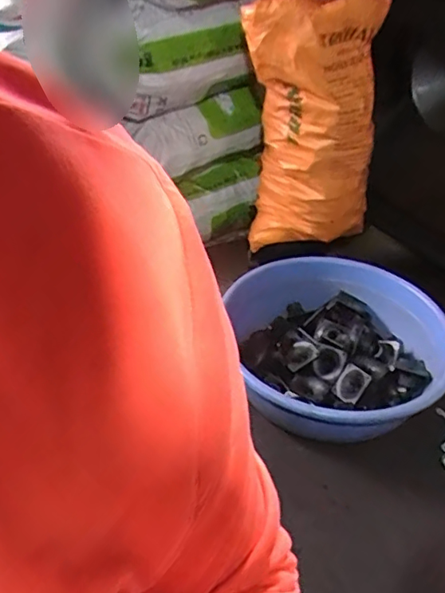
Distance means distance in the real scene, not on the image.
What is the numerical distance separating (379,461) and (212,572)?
52.32 inches

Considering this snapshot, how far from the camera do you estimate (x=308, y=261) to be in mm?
1782

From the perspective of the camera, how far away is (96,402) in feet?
0.568

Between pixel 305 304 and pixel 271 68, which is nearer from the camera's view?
pixel 271 68

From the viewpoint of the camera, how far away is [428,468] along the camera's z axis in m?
1.407

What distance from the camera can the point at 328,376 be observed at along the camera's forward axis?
147.0 centimetres

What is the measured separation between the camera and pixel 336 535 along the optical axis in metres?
1.384

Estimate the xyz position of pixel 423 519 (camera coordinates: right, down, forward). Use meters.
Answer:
(0.497, 0.550, 1.333)

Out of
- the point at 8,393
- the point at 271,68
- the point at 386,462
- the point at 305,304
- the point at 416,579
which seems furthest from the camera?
the point at 305,304

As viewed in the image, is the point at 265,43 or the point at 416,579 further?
the point at 265,43

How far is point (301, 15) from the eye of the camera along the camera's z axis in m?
1.652

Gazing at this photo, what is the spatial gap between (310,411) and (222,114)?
130.4 centimetres

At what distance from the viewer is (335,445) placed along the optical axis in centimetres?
152.3

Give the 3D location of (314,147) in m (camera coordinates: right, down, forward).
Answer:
(0.286, -0.461, 1.687)

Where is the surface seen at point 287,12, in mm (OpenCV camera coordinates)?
(203, -886, 1700)

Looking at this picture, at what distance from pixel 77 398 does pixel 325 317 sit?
1.583m

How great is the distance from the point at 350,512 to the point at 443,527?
0.223m

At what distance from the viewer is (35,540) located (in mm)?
172

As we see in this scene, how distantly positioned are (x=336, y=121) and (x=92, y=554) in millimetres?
1648

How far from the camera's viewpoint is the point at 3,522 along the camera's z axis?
165 millimetres

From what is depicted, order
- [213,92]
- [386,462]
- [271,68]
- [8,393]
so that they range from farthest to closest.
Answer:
[213,92] → [271,68] → [386,462] → [8,393]

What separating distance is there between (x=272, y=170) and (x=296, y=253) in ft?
0.930

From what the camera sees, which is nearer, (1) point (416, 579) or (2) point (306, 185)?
(1) point (416, 579)
